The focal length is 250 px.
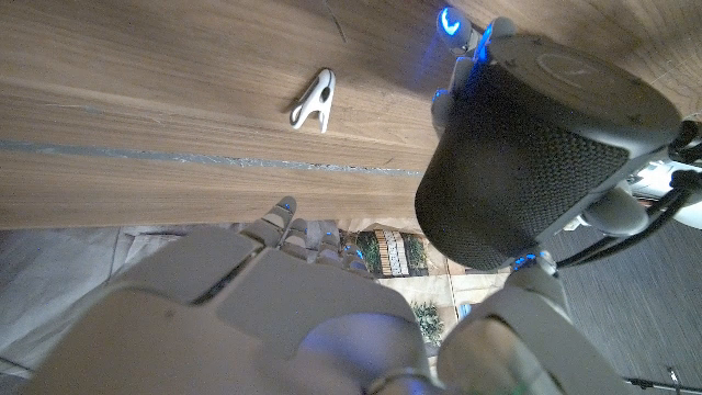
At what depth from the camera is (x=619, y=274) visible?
1.562 metres

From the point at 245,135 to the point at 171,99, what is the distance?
0.226 feet

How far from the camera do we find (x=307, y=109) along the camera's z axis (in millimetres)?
215

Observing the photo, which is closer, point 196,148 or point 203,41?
point 203,41

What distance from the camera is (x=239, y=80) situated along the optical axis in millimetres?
196

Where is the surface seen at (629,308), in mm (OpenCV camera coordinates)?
(1692, 587, 1518)

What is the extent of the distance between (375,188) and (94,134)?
14.82 inches

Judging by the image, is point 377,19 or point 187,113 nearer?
point 377,19

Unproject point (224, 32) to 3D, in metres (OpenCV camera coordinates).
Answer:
(-0.086, -0.105, 0.161)

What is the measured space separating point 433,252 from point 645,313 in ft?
5.620

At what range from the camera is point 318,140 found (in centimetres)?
29.3

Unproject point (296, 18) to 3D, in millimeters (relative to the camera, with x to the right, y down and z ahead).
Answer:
(-38, -114, 160)

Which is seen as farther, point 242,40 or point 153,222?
point 153,222

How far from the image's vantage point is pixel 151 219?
420 millimetres

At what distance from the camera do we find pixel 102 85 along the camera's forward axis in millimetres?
179

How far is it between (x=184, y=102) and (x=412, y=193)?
1.442 ft

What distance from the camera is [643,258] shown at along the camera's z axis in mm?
1486

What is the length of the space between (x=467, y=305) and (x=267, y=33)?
2.618 feet

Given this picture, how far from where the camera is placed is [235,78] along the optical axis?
19.5 centimetres

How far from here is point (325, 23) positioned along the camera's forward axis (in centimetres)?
16.7

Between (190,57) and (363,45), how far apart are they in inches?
4.89

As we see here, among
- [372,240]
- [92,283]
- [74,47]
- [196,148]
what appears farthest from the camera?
[372,240]

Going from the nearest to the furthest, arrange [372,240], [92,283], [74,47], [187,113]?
1. [74,47]
2. [187,113]
3. [92,283]
4. [372,240]
